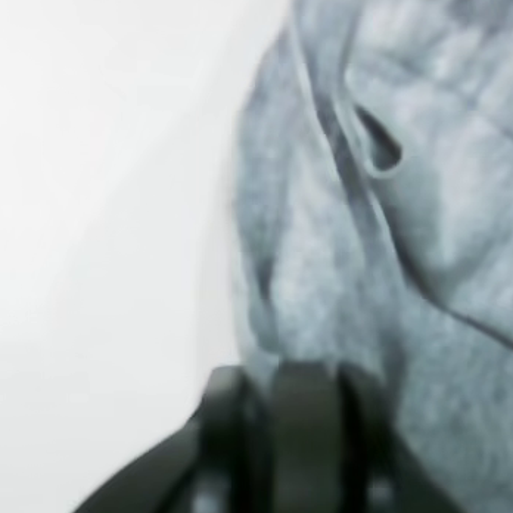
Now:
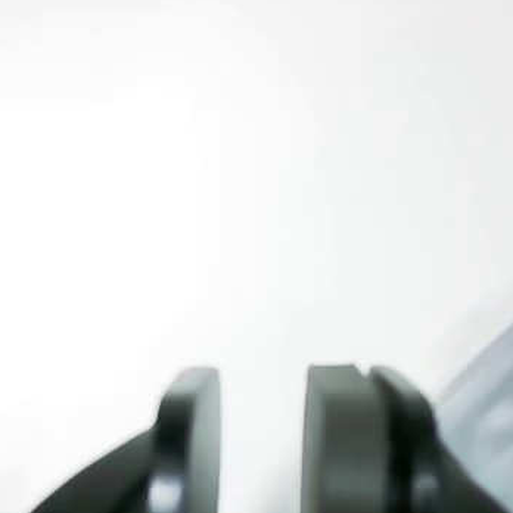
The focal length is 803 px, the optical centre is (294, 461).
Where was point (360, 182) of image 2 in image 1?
out of view
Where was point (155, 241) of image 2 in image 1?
out of view
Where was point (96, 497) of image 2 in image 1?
on the gripper
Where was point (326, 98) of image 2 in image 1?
out of view
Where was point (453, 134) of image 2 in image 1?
out of view
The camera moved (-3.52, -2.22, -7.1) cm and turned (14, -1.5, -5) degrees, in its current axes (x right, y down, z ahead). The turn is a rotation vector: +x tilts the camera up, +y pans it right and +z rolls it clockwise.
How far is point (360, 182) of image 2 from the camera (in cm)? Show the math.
Match in image 1: out of view, so can't triangulate
Depth by eye ≈ 20.7 cm
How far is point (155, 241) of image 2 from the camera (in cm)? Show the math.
Match in image 1: out of view, so can't triangulate
Depth by eye ≈ 20.2 cm
